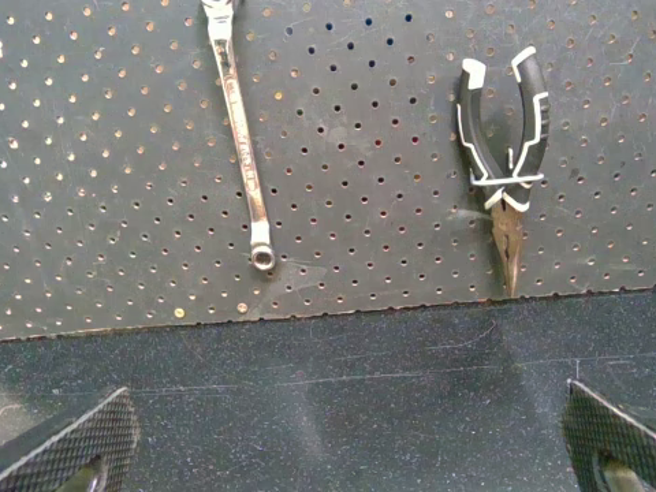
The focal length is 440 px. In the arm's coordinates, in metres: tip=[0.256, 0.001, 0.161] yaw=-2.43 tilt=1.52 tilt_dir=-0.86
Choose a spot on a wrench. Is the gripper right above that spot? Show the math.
Wrench: pixel (241, 137)
Where the gripper would land: below the image
Gap right in the image ≈ -0.079 m
Gap up in the image ≈ 0.225 m
Image right, in the arm's axes = (cos(yaw), sin(yaw)) = (cos(-2.43), sin(-2.43)) = (-0.757, -0.653)
Image up, in the arm's axes = (-sin(yaw), cos(yaw)) = (0.653, -0.757)
Move = gap right × image right + gap up × image up = -0.079 × (-0.757, -0.653) + 0.225 × (0.653, -0.757) = (0.207, -0.119) m
Target = tip + move = (0.256, 0.001) + (0.207, -0.119) = (0.463, -0.118) m
Length of the move = √(0.207² + (-0.119)²) = 0.239 m
Lined up (within 0.02 m)? 0.239 ≥ 0.02, so no
